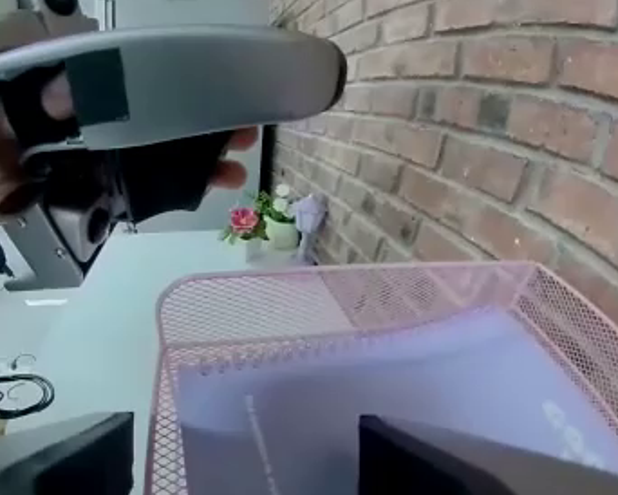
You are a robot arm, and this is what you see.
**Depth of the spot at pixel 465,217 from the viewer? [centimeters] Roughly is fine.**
Approximately 32 cm.

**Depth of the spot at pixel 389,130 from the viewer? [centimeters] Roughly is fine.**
Approximately 44 cm.

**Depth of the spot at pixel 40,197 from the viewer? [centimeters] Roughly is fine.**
Approximately 9 cm.

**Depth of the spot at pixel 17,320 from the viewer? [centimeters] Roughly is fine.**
Approximately 107 cm.

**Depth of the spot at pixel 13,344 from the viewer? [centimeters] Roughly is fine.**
Approximately 94 cm.

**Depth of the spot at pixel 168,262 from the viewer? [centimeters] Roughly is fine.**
Approximately 64 cm.

